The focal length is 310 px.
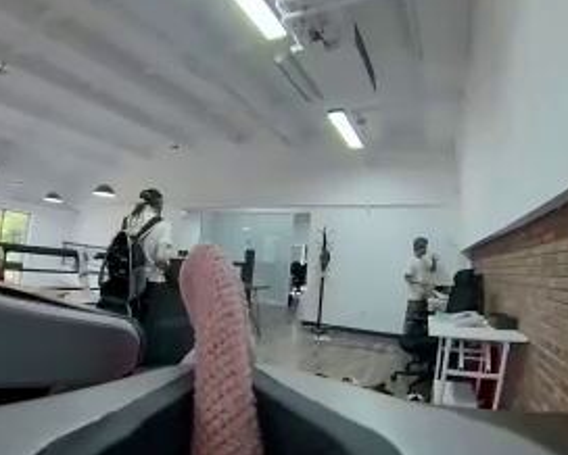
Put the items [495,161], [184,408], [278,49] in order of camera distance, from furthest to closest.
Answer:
[278,49] → [495,161] → [184,408]

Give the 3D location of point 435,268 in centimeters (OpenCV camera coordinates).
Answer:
(241.0, 65.6, 486.0)

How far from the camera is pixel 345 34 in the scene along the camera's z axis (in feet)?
7.869

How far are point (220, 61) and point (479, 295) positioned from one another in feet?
13.212

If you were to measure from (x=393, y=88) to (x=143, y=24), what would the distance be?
9.930 feet

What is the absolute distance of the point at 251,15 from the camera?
6.820 ft

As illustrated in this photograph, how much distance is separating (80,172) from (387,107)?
18.473ft

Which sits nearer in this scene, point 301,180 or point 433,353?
point 433,353

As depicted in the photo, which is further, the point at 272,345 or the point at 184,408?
the point at 272,345

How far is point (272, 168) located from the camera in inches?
237.97

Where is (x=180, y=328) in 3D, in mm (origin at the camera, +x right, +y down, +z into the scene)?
(-540, 552, 1576)

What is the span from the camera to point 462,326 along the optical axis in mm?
2111

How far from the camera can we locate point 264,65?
11.893 ft

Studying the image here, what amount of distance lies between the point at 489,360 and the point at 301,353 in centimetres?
267.5

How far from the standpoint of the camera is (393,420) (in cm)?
7.1

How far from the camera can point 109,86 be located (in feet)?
12.656

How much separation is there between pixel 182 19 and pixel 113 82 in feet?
5.854

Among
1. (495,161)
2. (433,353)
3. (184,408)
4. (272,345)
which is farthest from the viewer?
(272,345)

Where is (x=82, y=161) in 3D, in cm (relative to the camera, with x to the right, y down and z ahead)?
(-401.3, -130.5, 535.2)

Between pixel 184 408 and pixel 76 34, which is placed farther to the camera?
pixel 76 34

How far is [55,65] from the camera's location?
10.504ft

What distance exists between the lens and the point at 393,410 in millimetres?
76

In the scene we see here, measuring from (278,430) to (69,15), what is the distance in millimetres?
4035
